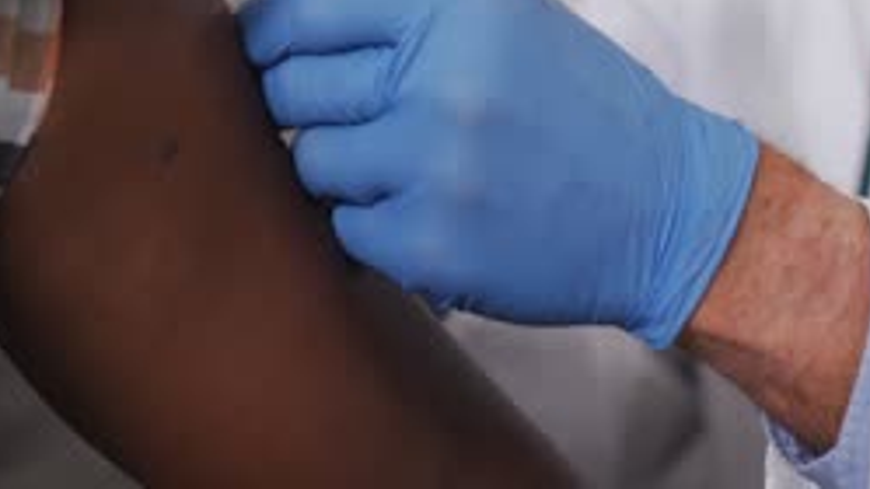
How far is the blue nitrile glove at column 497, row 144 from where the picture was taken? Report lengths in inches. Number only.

30.3

